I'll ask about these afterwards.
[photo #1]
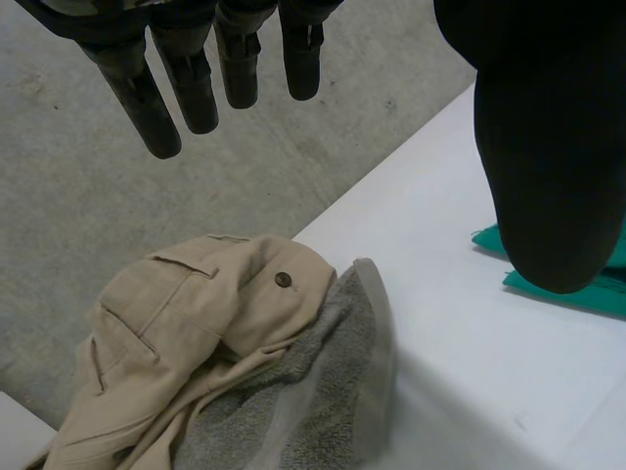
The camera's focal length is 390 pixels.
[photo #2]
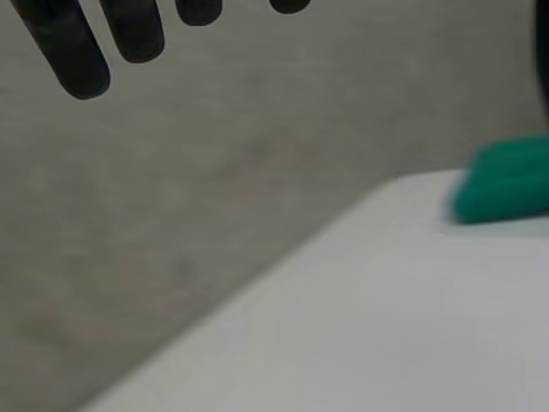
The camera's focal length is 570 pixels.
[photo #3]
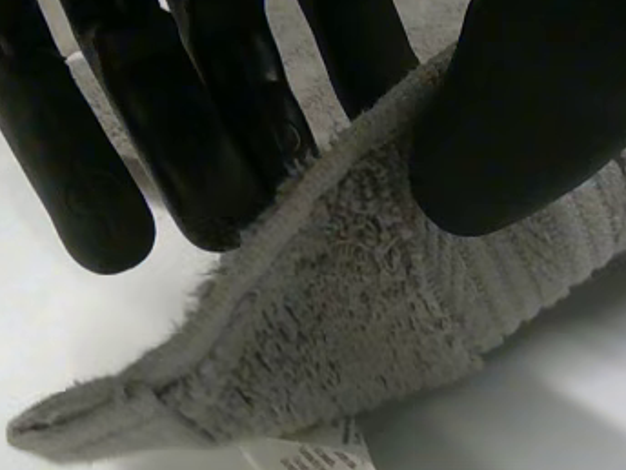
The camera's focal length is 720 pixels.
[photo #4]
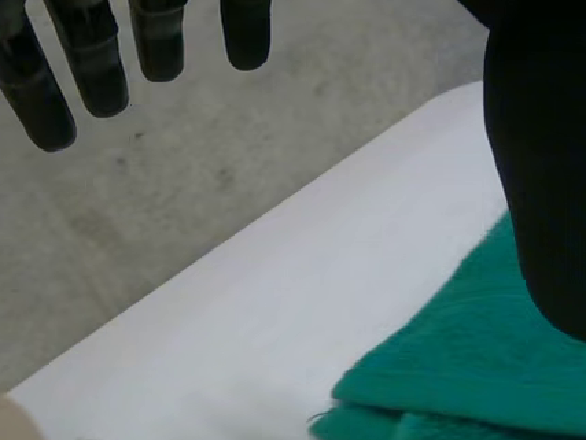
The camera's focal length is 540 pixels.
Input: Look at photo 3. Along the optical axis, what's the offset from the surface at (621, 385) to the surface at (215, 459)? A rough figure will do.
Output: around 28 mm
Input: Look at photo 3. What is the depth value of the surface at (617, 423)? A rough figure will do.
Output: around 141 mm
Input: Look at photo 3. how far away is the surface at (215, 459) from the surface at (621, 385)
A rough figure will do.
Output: around 95 mm
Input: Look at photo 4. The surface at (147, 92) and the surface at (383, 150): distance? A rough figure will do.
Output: around 316 mm
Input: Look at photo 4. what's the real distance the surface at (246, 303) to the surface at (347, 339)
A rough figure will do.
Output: around 150 mm
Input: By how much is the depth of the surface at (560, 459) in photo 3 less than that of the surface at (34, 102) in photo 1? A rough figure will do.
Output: 390 mm
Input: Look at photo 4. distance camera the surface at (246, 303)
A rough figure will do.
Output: around 457 mm
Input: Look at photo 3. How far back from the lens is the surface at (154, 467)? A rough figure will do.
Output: around 182 mm
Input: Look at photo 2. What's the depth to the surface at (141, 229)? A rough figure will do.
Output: around 705 mm
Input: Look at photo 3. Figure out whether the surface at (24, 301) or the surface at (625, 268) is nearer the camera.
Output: the surface at (625, 268)
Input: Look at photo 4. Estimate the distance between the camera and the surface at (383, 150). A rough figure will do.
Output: around 743 mm
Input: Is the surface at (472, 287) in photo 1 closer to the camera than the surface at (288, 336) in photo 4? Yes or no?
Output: yes
